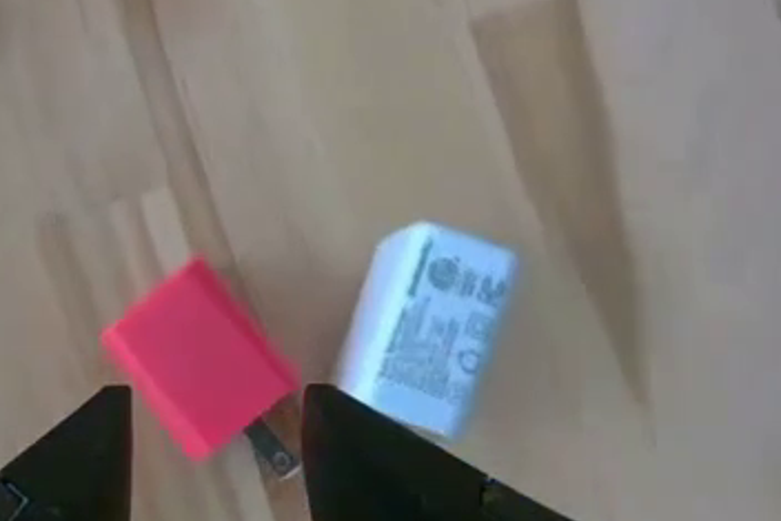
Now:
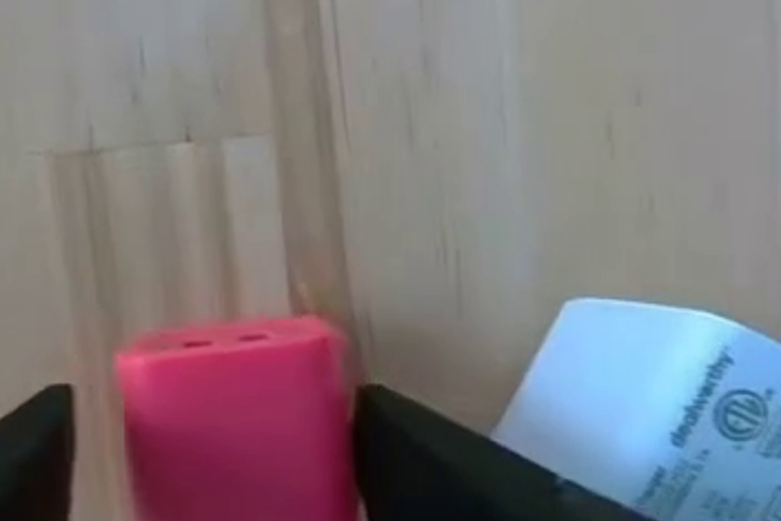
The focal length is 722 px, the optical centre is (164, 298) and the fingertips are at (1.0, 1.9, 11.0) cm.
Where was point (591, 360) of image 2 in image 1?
[380, 268]
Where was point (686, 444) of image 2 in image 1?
[416, 295]
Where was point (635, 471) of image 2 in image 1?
[392, 316]
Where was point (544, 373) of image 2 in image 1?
[366, 286]
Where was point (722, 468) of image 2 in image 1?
[438, 306]
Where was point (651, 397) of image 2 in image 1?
[392, 273]
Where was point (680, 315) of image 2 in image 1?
[413, 227]
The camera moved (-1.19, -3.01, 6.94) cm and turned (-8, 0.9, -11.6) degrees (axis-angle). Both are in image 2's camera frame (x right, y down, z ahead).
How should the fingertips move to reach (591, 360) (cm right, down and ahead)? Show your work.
In image 1: (380, 268)
Lens distortion: small
Corrected for the turn = (380, 268) rotated by (8, -0.9, 11.6) degrees = (382, 210)
Parallax in x = 382 - 591 = -209 px
Pixels from centre = 382 - 164 = 218 px
Depth = (focal length · move right - pixels from centre · move ahead) / parallax = (722 · (-1.19) - 218 · 6.94) / (-209) = (-859.18 - 1512.92) / (-209) = -2372.1 / (-209) = 11.3 cm
Right of the camera = (x - centre x) · depth / focal length = (591 - 164) · 11.3 / 722 = 6.7 cm
Down from the camera = (y - centre y) · depth / focal length = (360 - 298) · 11.3 / 722 = 1.0 cm
Offset = (right, down, depth) - fingertips = (6.7, 1.0, 11.3) - (1.0, 1.9, 11.0) = (5.7, -0.9, 0.3) cm
Between the fingers? no
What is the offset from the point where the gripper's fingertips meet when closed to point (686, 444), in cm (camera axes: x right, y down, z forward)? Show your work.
In image 1: (416, 295)
Lens distortion: small
Corrected for the turn = (416, 295) rotated by (8, -0.9, 11.6) degrees = (410, 244)
Parallax in x = 410 - 686 = -276 px
Pixels from centre = 410 - 164 = 246 px
Depth = (focal length · move right - pixels from centre · move ahead) / parallax = (722 · (-1.19) - 246 · 6.94) / (-276) = (-859.18 - 1707.24) / (-276) = -2566.42 / (-276) = 9.3 cm
Right of the camera = (x - centre x) · depth / focal length = (686 - 164) · 9.3 / 722 = 6.7 cm
Down from the camera = (y - centre y) · depth / focal length = (444 - 298) · 9.3 / 722 = 1.9 cm
Offset = (right, down, depth) - fingertips = (6.7, 1.9, 9.3) - (1.0, 1.9, 11.0) = (5.7, 0.0, -1.7) cm
Between the fingers? no
